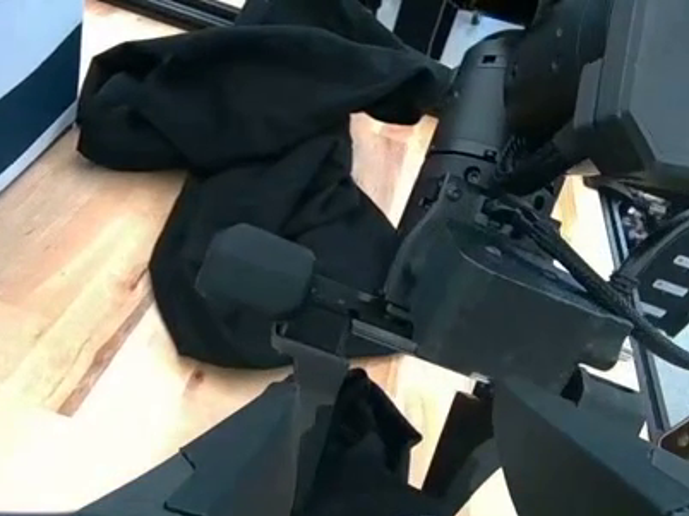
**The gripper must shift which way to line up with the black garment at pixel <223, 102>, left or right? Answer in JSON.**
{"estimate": "left"}

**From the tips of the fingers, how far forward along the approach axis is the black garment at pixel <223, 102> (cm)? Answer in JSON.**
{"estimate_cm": 38.0}

